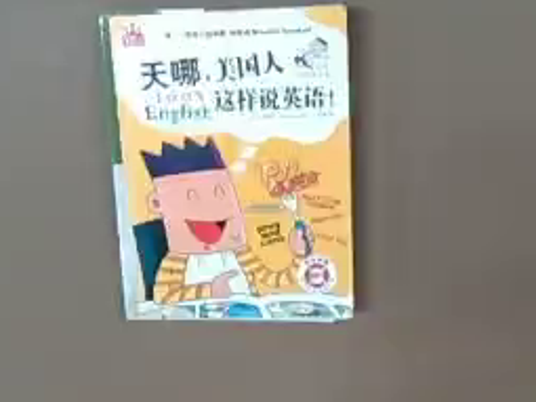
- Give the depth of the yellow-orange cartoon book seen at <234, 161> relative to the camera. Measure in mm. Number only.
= 619
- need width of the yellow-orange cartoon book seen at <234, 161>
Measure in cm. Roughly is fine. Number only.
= 18
